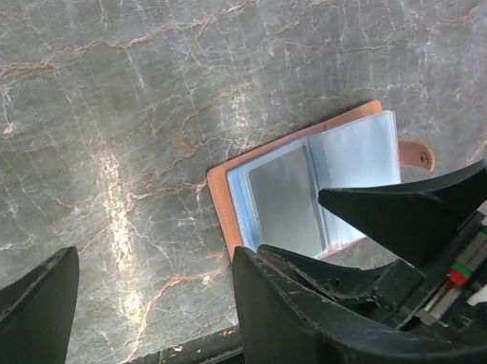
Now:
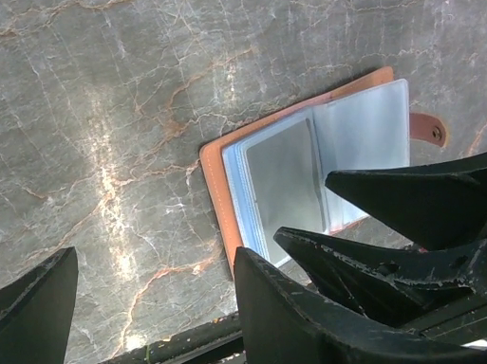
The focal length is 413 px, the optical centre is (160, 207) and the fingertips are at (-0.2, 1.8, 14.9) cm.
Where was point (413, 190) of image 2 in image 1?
[389, 207]
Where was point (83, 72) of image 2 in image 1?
[107, 100]
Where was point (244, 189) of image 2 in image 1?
[247, 207]
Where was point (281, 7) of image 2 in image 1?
[278, 46]
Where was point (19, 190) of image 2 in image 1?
[50, 199]
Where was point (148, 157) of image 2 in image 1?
[163, 175]
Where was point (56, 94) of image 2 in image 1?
[84, 117]
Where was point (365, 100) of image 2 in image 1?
[355, 129]
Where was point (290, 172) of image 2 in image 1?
[289, 195]
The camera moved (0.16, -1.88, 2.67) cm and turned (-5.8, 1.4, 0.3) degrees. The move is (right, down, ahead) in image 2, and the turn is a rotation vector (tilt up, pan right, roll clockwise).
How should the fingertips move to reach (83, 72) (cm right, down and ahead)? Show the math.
In image 1: (107, 100)
Lens distortion: small
With the camera's turn undone = (107, 100) rotated by (5.8, -1.4, -0.3) degrees = (94, 54)
Parallax in y = 54 - 72 = -18 px
Pixels from centre = 54 - 207 = -153 px
Depth = (focal length × move down - pixels from centre × move ahead) / parallax = (413 × (-1.88) - (-153) × 2.67) / (-18) = (-776.44 - (-408.51)) / (-18) = -367.93 / (-18) = 20.4 cm
Right of the camera = (x - centre x) × depth / focal length = (83 - 160) × 20.4 / 413 = -3.8 cm
Down from the camera = (y - centre y) × depth / focal length = (72 - 207) × 20.4 / 413 = -6.7 cm
Offset = (right, down, depth) - fingertips = (-3.8, -6.7, 20.4) - (-0.2, 1.8, 14.9) = (-3.6, -8.5, 5.5) cm
Would the fingertips close on that exact spot? no
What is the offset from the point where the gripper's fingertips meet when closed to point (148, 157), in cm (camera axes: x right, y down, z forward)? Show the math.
In image 1: (163, 175)
Lens distortion: small
With the camera's turn undone = (163, 175) rotated by (5.8, -1.4, -0.3) degrees = (153, 132)
Parallax in y = 132 - 157 = -25 px
Pixels from centre = 132 - 207 = -75 px
Depth = (focal length × move down - pixels from centre × move ahead) / parallax = (413 × (-1.88) - (-75) × 2.67) / (-25) = (-776.44 - (-200.25)) / (-25) = -576.19 / (-25) = 23.0 cm
Right of the camera = (x - centre x) × depth / focal length = (148 - 160) × 23.0 / 413 = -0.7 cm
Down from the camera = (y - centre y) × depth / focal length = (157 - 207) × 23.0 / 413 = -2.8 cm
Offset = (right, down, depth) - fingertips = (-0.7, -2.8, 23.0) - (-0.2, 1.8, 14.9) = (-0.5, -4.6, 8.1) cm
Would the fingertips close on that exact spot? no
